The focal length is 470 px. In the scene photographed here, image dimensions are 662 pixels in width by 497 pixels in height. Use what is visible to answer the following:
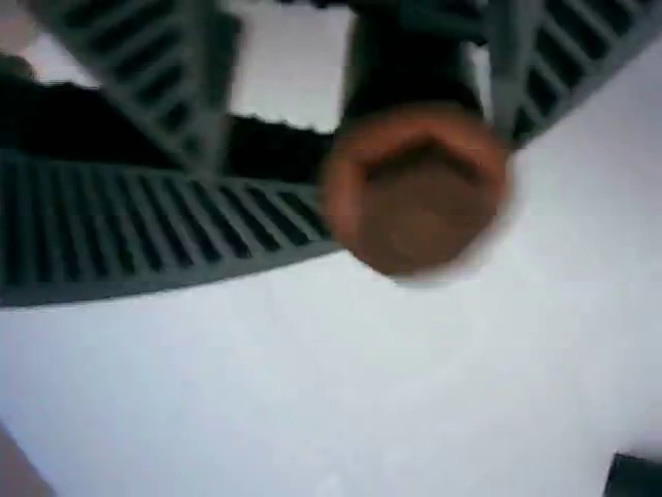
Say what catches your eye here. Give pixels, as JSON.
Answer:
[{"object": "black sleeve", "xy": [415, 57]}]

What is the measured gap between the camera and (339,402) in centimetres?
25.7

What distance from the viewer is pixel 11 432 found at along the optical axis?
0.21 m

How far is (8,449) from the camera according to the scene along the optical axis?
7.99 inches
